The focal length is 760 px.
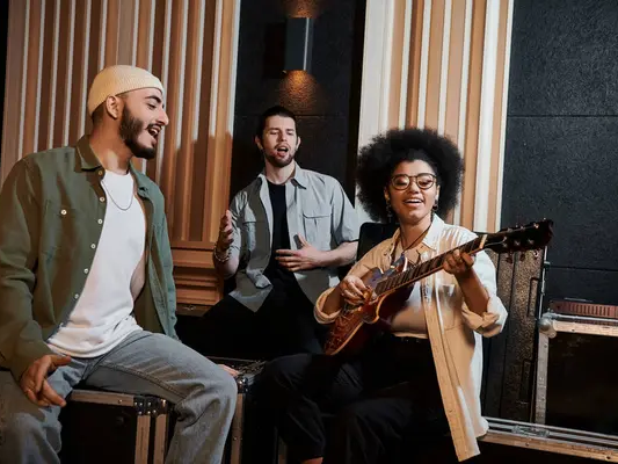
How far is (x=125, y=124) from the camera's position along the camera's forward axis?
3123 mm

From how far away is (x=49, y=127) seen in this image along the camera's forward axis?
495cm

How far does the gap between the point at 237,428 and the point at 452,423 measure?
875 mm

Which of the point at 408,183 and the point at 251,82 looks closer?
the point at 408,183

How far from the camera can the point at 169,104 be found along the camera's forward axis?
473cm

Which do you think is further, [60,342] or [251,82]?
[251,82]

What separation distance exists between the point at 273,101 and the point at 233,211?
0.78 meters

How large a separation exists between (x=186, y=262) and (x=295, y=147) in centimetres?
100

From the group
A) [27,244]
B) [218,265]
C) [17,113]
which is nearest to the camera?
[27,244]

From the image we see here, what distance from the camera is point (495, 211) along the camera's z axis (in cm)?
407

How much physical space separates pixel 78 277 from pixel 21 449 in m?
0.65

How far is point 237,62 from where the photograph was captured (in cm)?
469

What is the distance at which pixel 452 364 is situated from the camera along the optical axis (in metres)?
2.82

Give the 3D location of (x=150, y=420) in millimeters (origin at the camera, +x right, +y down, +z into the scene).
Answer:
(-573, 680, 2747)

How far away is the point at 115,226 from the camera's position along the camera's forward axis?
295cm

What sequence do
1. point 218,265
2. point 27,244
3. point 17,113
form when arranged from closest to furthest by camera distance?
1. point 27,244
2. point 218,265
3. point 17,113

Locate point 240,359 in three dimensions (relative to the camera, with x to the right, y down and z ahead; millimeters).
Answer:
(-355, 658, 3948)

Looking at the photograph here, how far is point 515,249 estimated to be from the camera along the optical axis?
2.61m

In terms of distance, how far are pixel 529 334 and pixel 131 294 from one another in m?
1.78

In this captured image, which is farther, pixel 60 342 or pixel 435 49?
pixel 435 49

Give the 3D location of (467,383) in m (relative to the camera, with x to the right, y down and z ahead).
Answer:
(0.58, 0.56, 2.80)

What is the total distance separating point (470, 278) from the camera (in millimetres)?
2751

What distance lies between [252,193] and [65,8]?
1865 millimetres
